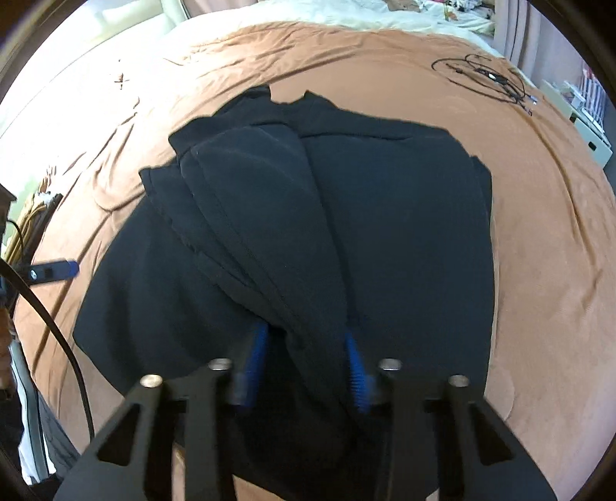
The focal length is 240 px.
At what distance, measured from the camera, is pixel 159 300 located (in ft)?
0.452

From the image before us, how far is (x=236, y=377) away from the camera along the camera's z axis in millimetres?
74

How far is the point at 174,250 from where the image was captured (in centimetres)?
15.1

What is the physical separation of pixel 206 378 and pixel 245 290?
0.199 ft

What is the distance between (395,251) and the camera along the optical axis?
5.60 inches

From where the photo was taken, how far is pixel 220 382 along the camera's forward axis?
2.77 inches

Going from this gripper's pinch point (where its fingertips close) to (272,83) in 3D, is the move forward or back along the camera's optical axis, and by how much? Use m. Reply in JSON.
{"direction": "forward", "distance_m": 0.195}

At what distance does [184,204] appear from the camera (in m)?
0.152

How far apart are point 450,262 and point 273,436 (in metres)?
0.149

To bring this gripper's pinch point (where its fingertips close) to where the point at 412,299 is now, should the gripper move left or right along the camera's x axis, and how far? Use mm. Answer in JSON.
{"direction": "right", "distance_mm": 64}

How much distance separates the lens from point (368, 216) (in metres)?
0.151

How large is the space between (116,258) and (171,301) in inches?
2.93

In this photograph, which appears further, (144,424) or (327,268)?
(327,268)

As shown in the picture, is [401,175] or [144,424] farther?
[401,175]

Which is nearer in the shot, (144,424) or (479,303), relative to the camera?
(144,424)

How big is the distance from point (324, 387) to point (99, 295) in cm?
17.3

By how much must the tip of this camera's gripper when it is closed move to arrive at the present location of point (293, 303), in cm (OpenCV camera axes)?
(-0.6, -1.4, -1.3)

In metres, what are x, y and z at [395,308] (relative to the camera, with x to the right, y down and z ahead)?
(0.053, 0.030, 0.131)

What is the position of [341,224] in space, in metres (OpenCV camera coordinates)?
(0.023, -0.020, 0.149)

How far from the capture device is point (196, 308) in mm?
134

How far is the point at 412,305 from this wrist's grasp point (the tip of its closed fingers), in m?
0.064

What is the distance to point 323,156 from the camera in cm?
17.7

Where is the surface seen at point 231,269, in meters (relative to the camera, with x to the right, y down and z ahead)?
(-0.041, 0.007, 0.131)

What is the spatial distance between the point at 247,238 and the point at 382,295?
8.3cm

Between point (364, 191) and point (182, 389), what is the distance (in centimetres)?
15.6
